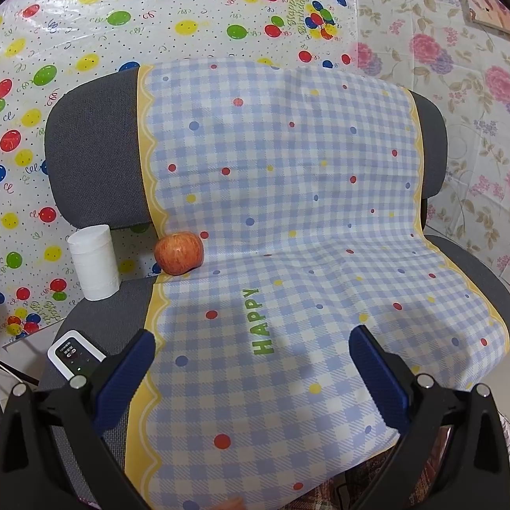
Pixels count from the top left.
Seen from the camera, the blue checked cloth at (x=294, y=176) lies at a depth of 396 millimetres.
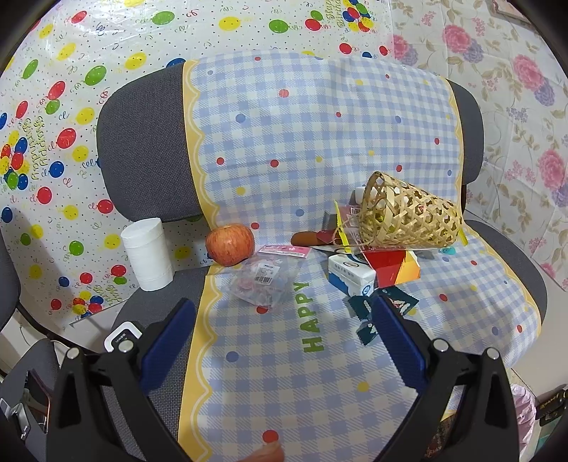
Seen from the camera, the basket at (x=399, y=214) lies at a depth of 219 millimetres.
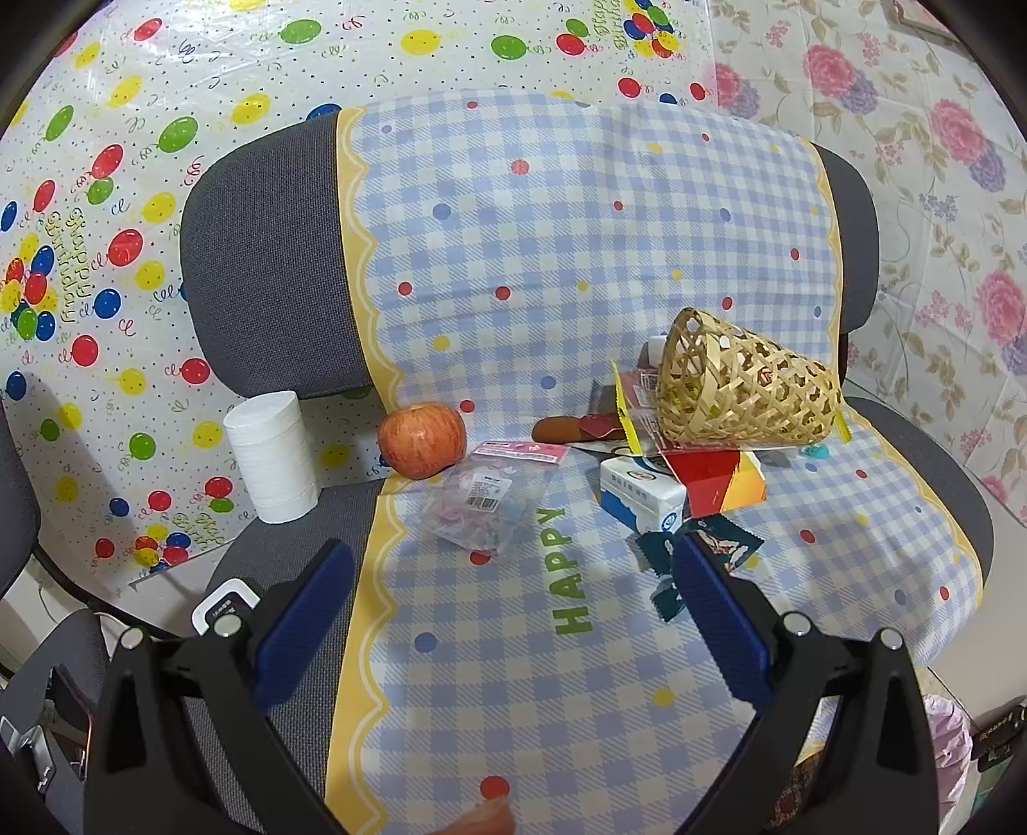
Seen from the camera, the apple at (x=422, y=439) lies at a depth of 341 millimetres.
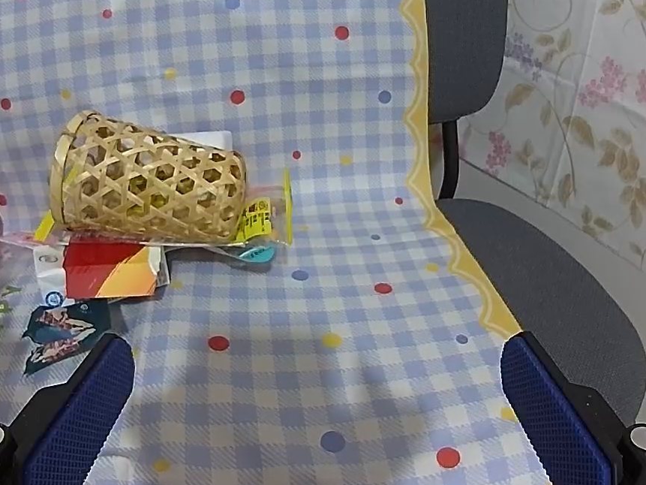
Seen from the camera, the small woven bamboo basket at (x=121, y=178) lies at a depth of 297 millimetres.
